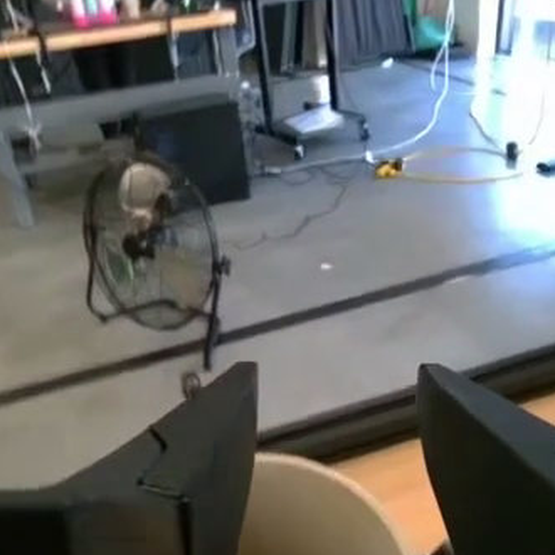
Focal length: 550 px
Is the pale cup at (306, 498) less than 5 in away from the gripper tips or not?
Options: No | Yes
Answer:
Yes
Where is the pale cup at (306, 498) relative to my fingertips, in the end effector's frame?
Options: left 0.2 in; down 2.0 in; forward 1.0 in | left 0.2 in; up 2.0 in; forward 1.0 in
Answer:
left 0.2 in; down 2.0 in; forward 1.0 in
